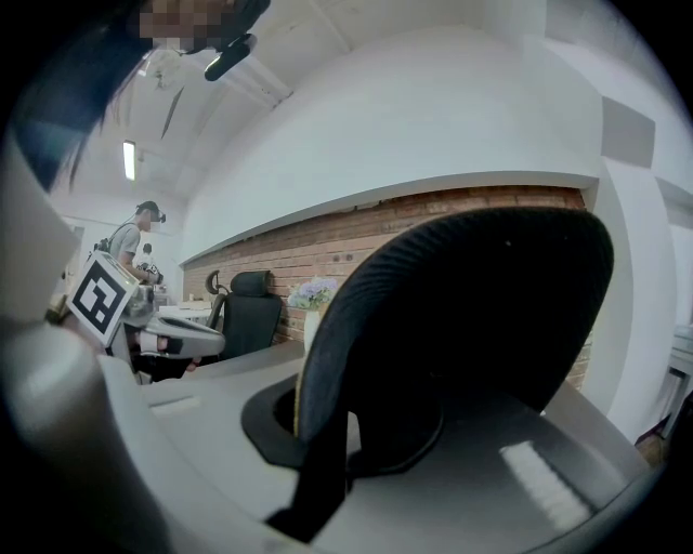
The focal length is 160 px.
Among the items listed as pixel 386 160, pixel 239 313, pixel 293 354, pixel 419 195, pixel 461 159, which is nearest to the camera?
pixel 461 159

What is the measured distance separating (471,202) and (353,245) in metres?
0.519

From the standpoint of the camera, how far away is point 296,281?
0.900 m

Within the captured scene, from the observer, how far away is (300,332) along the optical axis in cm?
86.7

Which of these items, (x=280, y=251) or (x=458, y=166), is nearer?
(x=458, y=166)

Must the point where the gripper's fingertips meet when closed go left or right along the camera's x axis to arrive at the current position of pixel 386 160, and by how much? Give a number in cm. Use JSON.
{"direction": "right", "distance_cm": 14.1}

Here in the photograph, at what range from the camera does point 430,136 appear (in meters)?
0.453

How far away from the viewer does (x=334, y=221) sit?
0.798 m

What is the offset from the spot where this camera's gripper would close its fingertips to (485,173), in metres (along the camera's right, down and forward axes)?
(0.437, -0.372, 0.275)

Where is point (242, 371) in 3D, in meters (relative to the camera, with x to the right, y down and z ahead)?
(-0.394, 0.357, 0.480)

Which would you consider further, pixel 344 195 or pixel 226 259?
pixel 226 259

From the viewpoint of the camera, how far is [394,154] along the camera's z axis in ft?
1.695

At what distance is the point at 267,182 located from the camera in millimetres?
901

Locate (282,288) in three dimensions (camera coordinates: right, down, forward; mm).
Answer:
(-418, 89, 959)

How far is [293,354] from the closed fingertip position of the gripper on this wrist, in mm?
693

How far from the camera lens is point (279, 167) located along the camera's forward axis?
0.854 meters

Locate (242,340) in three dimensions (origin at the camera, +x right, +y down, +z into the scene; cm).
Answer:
(-67.0, 41.3, 86.6)

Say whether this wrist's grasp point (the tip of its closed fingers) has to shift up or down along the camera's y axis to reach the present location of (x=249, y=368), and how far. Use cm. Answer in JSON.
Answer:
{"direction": "down", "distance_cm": 30.6}

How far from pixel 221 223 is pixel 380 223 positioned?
58.58 inches

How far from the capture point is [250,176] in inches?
41.16

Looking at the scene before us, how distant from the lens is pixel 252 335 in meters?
0.853

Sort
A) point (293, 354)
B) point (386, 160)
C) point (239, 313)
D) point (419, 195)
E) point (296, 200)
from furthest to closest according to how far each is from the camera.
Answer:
point (239, 313), point (296, 200), point (293, 354), point (419, 195), point (386, 160)

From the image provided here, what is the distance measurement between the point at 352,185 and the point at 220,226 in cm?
141.9

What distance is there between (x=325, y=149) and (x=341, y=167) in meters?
0.179

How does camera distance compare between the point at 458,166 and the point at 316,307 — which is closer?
the point at 458,166

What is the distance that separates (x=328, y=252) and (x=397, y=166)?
0.491m

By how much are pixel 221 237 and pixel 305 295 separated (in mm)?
1269
